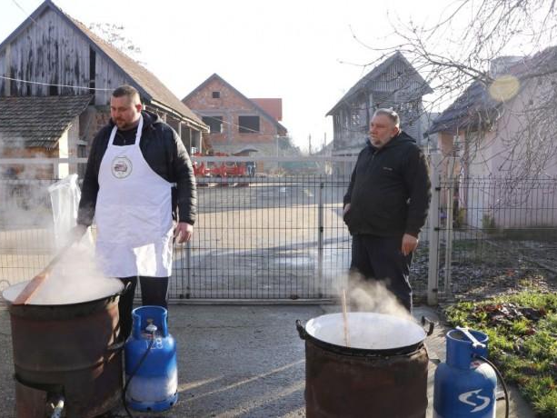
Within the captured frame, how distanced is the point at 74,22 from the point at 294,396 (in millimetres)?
17564

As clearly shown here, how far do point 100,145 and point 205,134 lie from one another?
3465 cm

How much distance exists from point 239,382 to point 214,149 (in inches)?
1526

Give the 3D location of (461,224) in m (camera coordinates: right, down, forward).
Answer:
(3.57, 0.31, 9.57)

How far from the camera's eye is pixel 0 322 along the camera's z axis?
5.21 m

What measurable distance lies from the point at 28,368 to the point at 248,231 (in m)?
10.4

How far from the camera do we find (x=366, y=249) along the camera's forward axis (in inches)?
165

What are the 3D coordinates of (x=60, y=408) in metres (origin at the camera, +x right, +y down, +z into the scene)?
(-1.27, 1.17, 2.85)

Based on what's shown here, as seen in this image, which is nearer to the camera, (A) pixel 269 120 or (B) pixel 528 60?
(B) pixel 528 60

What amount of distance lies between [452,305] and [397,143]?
8.42 feet

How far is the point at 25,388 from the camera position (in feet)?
9.64

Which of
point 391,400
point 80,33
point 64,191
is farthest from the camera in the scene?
point 80,33

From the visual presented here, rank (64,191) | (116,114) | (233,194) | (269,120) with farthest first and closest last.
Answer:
(269,120)
(233,194)
(64,191)
(116,114)

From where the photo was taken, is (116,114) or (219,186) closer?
(116,114)

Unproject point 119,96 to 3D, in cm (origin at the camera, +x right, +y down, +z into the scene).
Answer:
(-116, -82, 356)

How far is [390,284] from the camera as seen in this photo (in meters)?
4.01

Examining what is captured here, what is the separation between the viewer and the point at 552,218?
9645 millimetres

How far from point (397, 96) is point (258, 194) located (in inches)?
101

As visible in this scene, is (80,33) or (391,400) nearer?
(391,400)

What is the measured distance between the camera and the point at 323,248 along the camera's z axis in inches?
237

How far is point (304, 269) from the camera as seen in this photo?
790 centimetres

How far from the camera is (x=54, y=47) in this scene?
17.3 metres

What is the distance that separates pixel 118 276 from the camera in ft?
11.8
